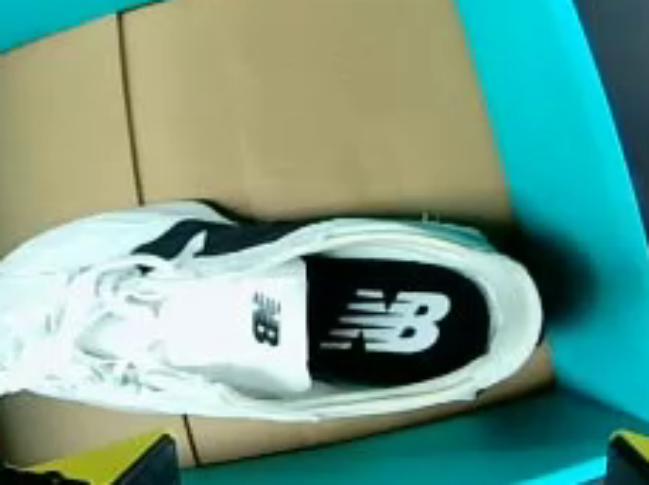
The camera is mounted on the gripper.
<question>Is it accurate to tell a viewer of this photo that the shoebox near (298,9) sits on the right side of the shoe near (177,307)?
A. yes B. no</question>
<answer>A</answer>
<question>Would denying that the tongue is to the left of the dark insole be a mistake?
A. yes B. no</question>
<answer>A</answer>
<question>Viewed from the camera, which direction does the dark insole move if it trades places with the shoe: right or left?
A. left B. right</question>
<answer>A</answer>
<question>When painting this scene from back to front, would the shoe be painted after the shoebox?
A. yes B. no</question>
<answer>A</answer>
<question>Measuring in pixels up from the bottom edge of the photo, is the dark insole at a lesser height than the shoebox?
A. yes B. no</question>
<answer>A</answer>
